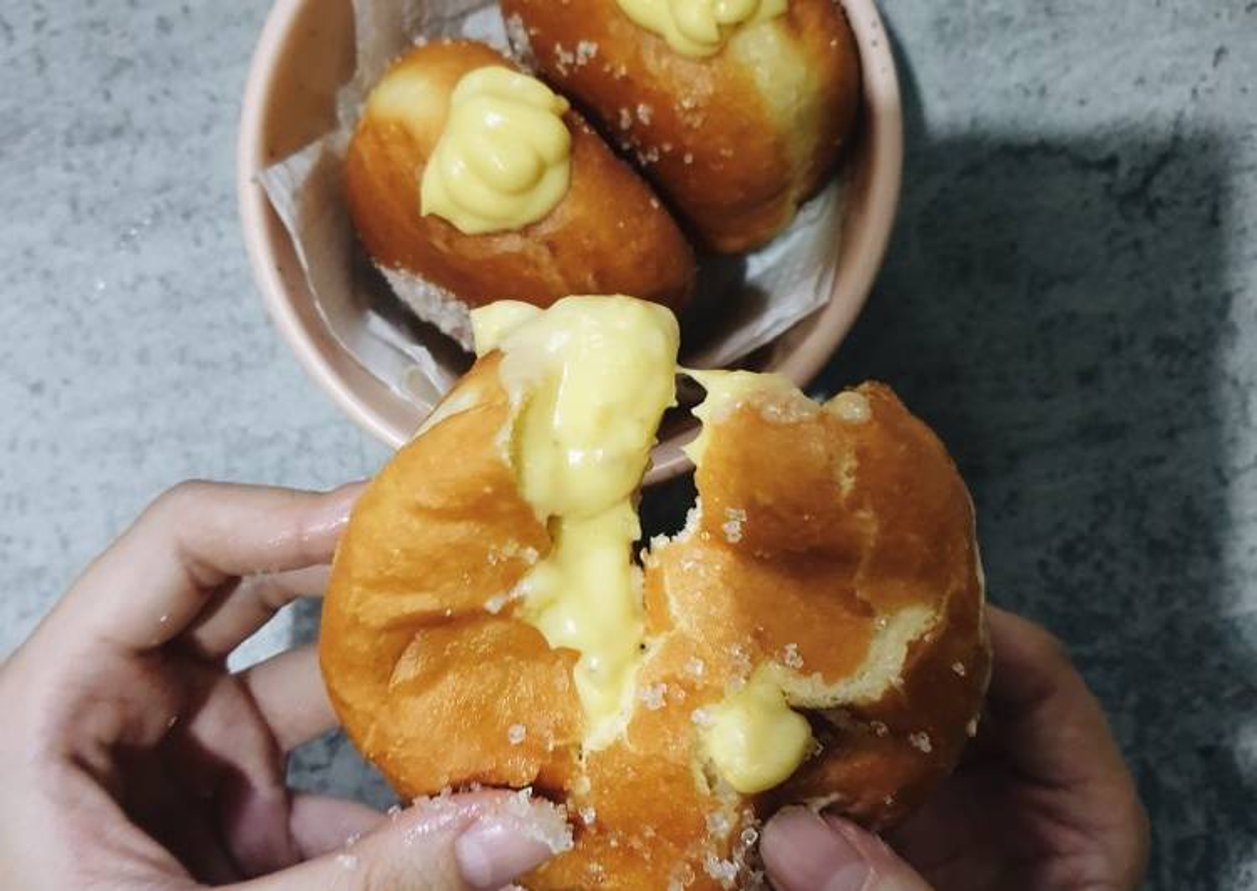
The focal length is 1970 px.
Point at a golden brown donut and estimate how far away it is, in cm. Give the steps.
Location: (717, 613)
Opposite edges: (320, 654), (978, 608)
Size in pixels = √((978 − 320)² + (654 − 608)²) = 660 px
Physical size ≈ 9.5 cm
Distance from the camera = focal length × physical size / size in pixels = 1970 × 9.5 / 660 = 28.4 cm
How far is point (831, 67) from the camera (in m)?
0.360
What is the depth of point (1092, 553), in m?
0.410
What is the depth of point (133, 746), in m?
0.358
